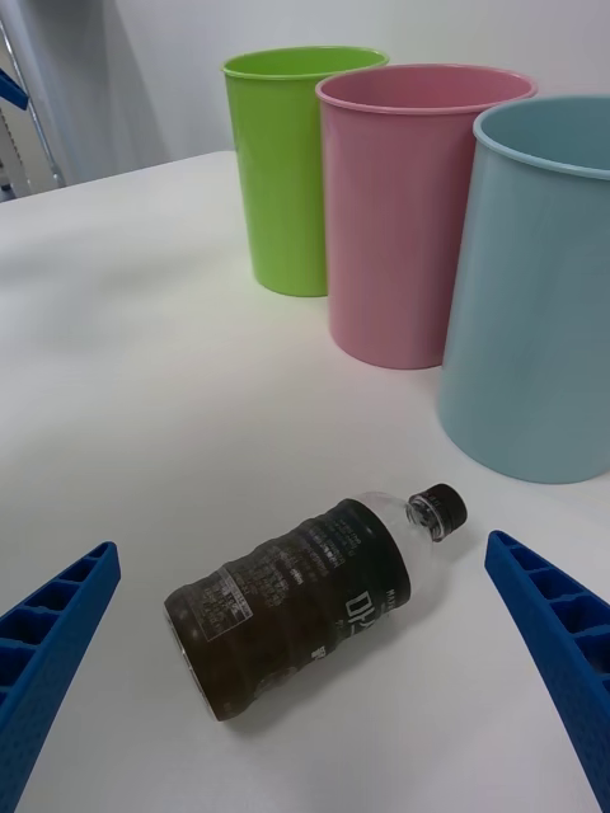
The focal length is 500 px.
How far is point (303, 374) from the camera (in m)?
0.49
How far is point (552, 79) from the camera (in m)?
0.47
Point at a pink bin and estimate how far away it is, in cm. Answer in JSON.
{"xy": [407, 216], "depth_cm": 38.9}
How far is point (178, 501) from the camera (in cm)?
38.7
